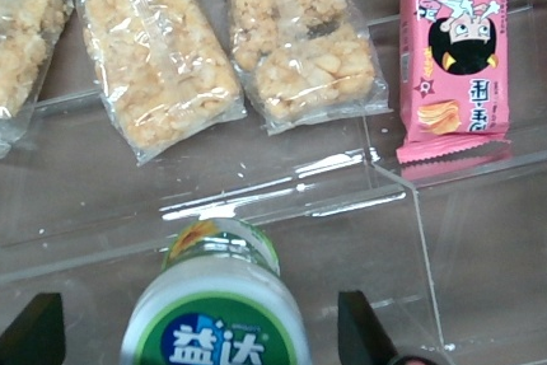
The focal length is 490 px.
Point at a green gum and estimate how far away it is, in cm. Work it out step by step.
Location: (215, 349)
Opposite edges: (127, 326), (304, 326)
Size in the image = 304 - 127 = 177 px
Real size ≈ 4.9 cm
Distance = focal length * real size / size in the image = 490 * 4.9 / 177 = 13.6 cm
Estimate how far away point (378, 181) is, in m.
0.28
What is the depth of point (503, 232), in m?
0.31
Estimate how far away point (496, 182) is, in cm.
30.6
